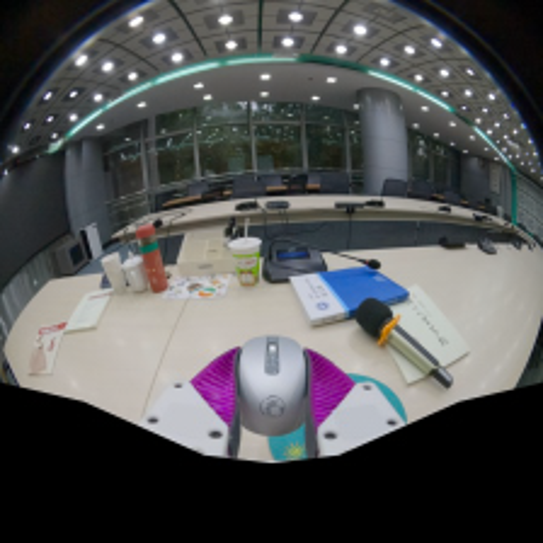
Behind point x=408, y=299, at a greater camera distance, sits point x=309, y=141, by 13.8 feet.
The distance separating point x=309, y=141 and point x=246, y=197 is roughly 11.3 feet.
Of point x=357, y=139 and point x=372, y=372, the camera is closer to point x=372, y=372.
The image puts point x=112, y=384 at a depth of 1.0 feet.
